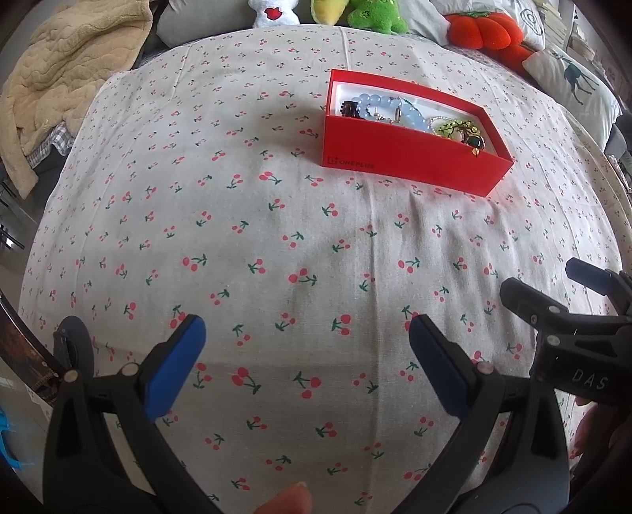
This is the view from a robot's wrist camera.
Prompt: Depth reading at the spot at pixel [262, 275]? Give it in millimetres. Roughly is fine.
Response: 159

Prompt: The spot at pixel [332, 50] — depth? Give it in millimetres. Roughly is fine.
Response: 302

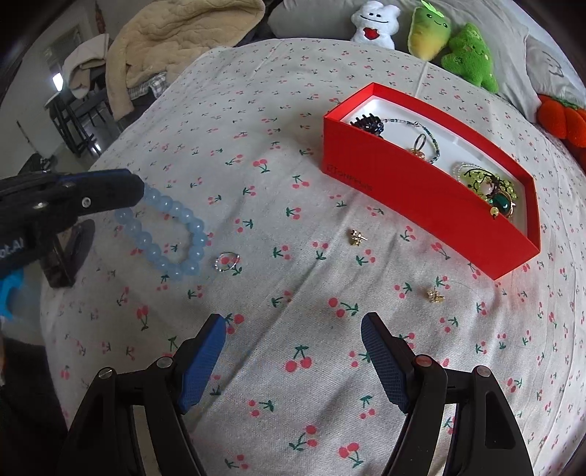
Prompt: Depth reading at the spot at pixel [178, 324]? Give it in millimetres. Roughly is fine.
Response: 126

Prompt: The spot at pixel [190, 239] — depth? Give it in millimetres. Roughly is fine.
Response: 154

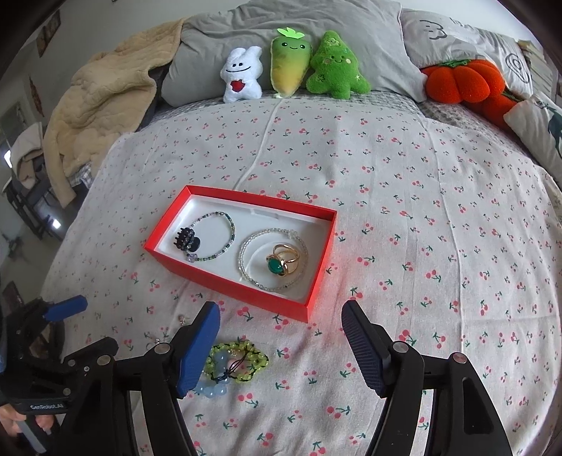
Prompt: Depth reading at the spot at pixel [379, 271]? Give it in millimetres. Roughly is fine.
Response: 204

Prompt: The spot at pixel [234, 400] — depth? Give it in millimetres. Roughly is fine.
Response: 144

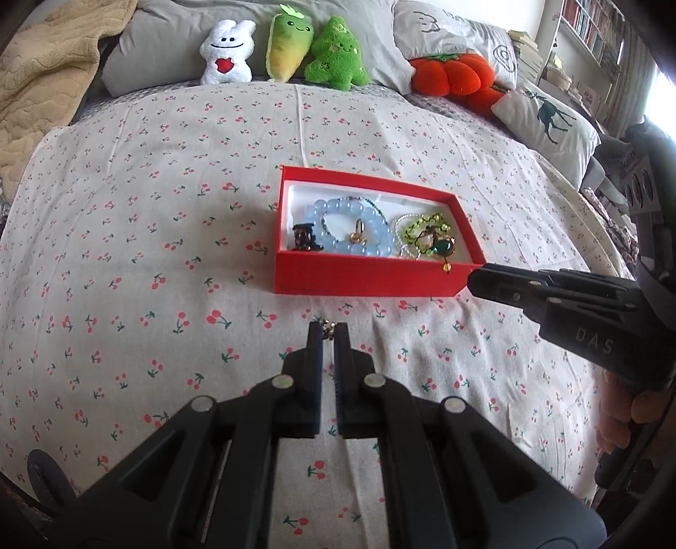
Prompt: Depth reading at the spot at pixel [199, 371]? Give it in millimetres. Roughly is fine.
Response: 149

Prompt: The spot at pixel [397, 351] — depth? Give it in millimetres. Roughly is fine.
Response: 192

